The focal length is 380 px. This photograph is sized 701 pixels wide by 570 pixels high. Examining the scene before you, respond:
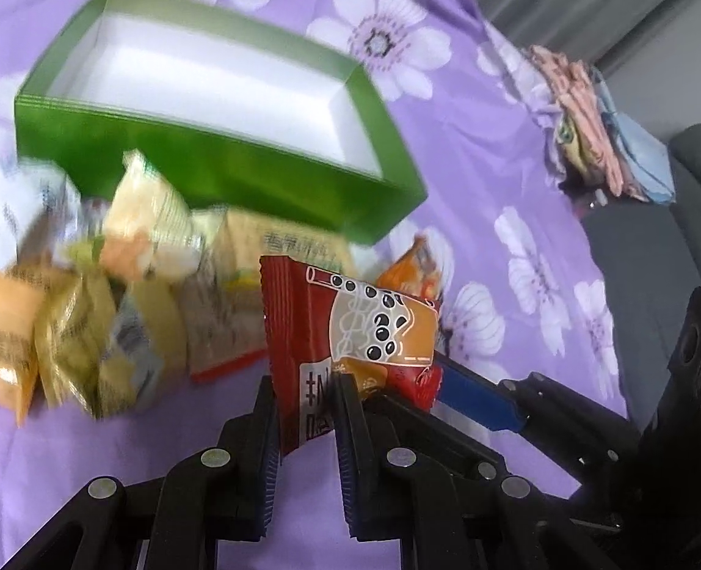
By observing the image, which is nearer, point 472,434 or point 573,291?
point 472,434

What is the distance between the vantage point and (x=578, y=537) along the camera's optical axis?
0.051 metres

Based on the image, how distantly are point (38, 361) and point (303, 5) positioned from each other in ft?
1.853

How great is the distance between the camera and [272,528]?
158 millimetres

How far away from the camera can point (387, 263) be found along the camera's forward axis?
31.4 cm

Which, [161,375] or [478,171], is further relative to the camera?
[478,171]

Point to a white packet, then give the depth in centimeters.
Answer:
(8, 213), 10.7 centimeters

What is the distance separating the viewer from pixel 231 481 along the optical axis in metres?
0.073

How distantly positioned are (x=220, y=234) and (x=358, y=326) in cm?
11.7

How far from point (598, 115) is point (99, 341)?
3.070ft

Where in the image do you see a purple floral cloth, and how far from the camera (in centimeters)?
[466, 189], 49.1 centimeters

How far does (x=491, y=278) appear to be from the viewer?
416 mm

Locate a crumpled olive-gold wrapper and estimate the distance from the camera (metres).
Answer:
(79, 347), 0.113 metres

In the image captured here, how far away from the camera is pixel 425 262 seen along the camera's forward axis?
24.8 cm

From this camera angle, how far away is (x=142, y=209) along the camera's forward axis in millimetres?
159

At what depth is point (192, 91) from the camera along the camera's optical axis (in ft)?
0.918

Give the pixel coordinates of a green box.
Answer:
[216, 158]

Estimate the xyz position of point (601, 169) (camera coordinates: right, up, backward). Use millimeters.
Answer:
(584, 260, -694)

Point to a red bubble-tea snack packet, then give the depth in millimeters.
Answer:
(350,323), 120 millimeters

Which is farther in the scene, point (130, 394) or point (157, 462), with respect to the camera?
point (157, 462)

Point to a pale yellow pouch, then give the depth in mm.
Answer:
[149,219], 160 mm

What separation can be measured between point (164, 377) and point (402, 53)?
603mm

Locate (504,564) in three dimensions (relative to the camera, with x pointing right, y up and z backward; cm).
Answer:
(3.1, -5.3, -5.3)
